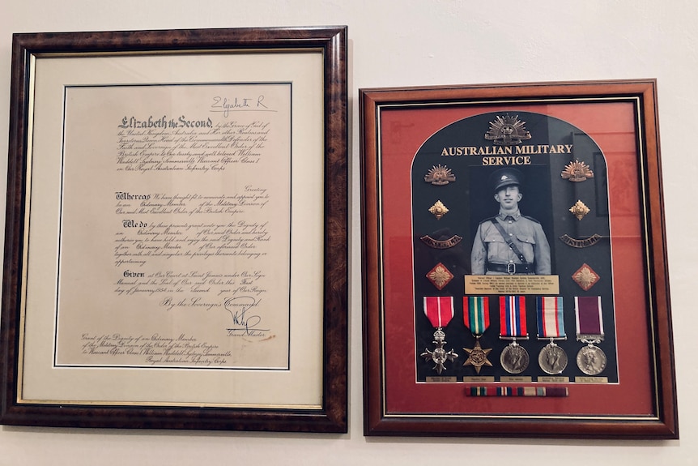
### i need the depth for the medal ribbon seen at (550, 317)
Roughly is fine.
73 centimetres

### need distance the spot at (276, 179) to the military medal seen at (589, 334)
Roughly is fine.
41 centimetres

### What's the depth to the military medal seen at (589, 334)? Roughly is fine.
73 centimetres

### Guess how far the framed medal display case seen at (516, 262) is from the lens. Roughly is fine.
74 centimetres

### Any idea how far the framed medal display case seen at (516, 262) is from the medal ribbon seen at (550, 317)? Roughly is fine.
8 centimetres

### depth from camera for the spot at (356, 311)
Roughly is fine.
75 centimetres

### What's the depth of the spot at (446, 81) in this frame? Roughly is fine.
77 centimetres

